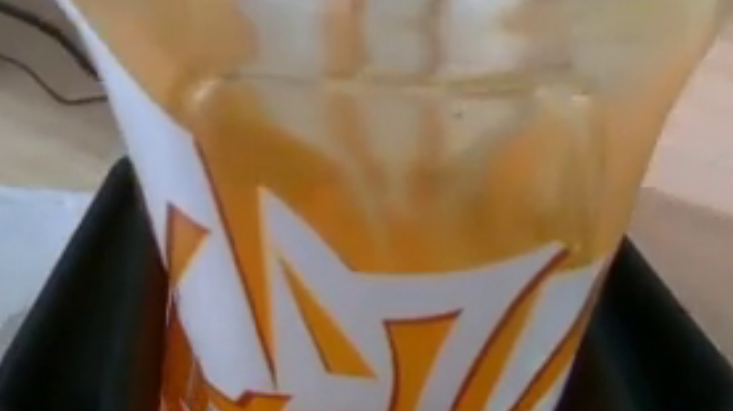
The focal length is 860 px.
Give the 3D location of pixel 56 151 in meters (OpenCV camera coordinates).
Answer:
(-0.154, -0.027, 0.414)

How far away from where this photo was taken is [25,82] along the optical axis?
0.467 metres

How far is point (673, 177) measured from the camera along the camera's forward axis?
423 mm

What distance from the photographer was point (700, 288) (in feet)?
1.216

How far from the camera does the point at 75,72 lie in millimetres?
484

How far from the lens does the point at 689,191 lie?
0.422 metres

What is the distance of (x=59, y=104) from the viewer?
17.81 inches

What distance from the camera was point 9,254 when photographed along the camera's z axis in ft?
0.858

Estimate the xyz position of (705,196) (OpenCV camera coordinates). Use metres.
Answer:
(0.156, -0.004, 0.419)

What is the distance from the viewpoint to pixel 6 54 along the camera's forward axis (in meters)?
0.492

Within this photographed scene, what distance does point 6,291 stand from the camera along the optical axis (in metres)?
0.259
